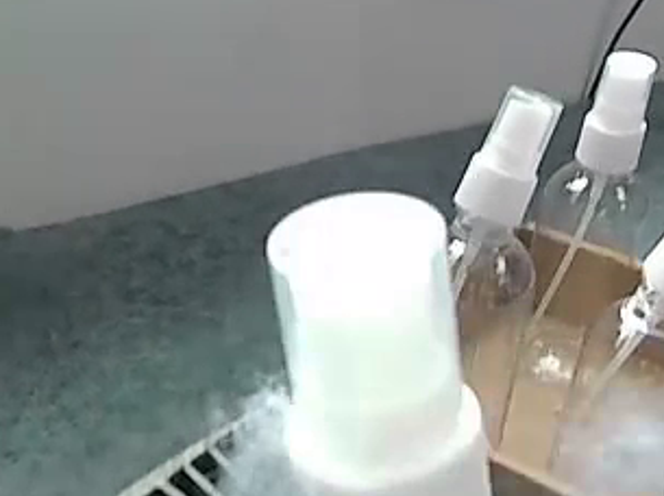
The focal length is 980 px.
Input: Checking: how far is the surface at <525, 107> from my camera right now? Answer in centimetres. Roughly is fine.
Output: That's 31 centimetres.
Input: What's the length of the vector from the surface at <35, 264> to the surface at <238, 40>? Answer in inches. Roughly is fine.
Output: 6 inches or so.
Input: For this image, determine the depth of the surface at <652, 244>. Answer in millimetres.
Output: 532 millimetres or so.
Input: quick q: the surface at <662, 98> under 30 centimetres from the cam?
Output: Nope
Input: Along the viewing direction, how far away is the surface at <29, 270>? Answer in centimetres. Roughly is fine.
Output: The camera is 47 centimetres from the surface at <29, 270>.
